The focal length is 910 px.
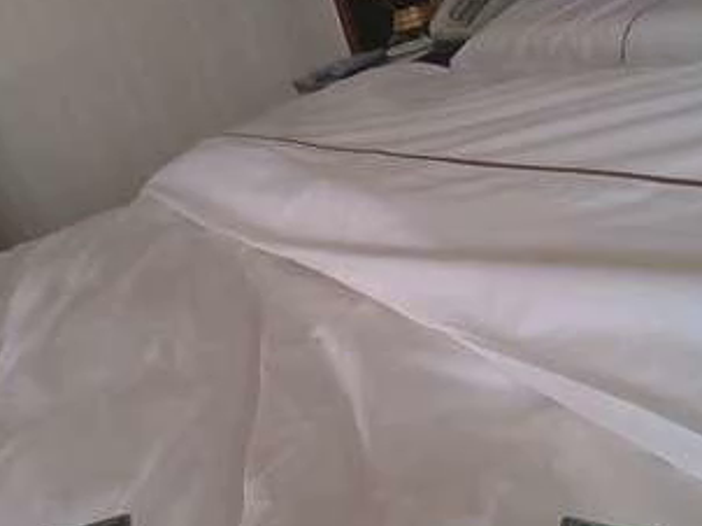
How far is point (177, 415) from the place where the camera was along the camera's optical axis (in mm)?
673

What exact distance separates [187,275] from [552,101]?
0.42m

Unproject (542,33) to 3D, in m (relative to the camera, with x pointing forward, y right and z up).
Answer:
(1.463, 0.297, 0.355)

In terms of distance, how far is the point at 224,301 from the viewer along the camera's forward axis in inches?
35.07

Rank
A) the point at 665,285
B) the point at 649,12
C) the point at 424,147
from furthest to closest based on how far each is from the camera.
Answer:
the point at 649,12 → the point at 424,147 → the point at 665,285

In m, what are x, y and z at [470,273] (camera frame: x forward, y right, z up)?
(0.611, 0.079, -0.008)

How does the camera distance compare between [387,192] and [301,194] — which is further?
[301,194]

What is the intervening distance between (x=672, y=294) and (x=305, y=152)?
0.62 meters

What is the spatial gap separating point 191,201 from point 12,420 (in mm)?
597

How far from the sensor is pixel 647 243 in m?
0.54

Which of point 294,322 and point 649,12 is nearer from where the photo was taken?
point 294,322

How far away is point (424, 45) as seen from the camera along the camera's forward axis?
2170mm

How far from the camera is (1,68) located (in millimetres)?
3248

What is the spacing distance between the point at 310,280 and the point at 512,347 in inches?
14.12

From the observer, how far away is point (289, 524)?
49.0 centimetres

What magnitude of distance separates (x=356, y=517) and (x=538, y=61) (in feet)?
3.62

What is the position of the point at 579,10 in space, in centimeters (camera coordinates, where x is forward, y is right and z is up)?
(145.2, 35.2, 38.7)

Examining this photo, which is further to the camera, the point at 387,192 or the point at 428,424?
the point at 387,192

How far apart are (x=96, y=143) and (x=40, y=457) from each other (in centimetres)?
289.4

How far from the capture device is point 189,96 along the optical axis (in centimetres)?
348.7

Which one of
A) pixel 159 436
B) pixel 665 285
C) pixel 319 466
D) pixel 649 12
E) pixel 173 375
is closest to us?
pixel 665 285

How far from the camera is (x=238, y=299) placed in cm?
89.3

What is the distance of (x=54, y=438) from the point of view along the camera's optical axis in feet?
2.27
